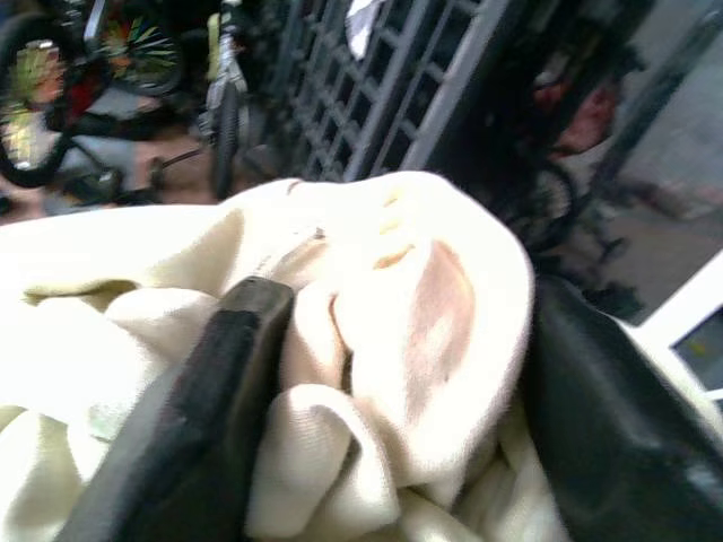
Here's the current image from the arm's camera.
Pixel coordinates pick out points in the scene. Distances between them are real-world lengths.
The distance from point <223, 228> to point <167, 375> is 5 cm.
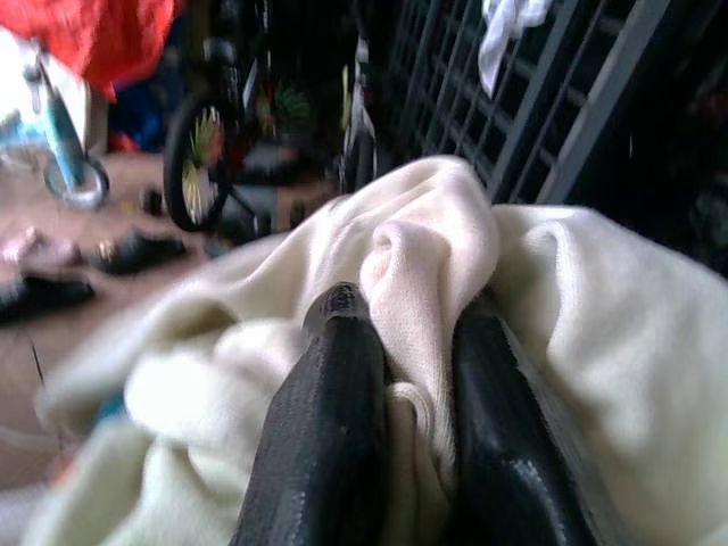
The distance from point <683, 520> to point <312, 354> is 6 cm.
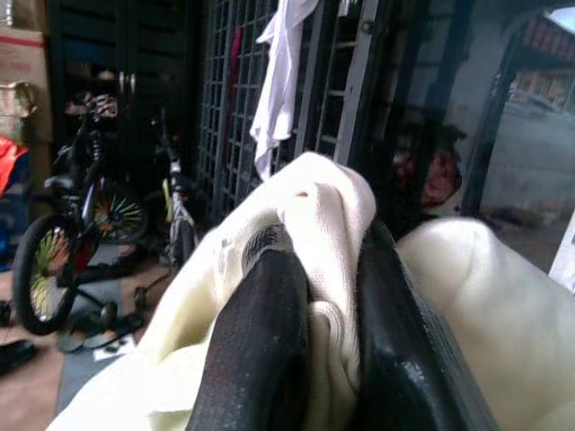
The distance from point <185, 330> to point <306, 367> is 5 cm.
